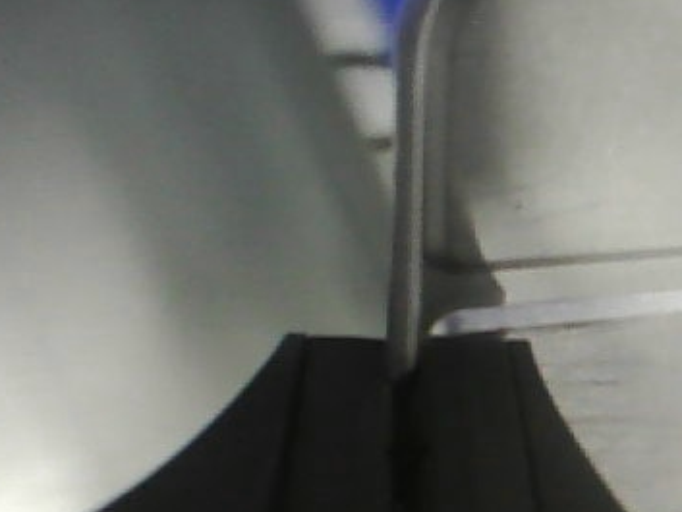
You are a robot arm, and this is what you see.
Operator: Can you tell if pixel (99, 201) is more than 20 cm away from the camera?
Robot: Yep
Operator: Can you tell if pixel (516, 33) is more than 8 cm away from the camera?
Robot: Yep
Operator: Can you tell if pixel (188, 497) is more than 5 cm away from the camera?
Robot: Yep
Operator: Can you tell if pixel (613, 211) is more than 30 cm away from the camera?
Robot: Nope
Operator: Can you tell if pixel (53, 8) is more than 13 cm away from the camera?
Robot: Yep
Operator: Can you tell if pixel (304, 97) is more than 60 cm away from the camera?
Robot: Nope
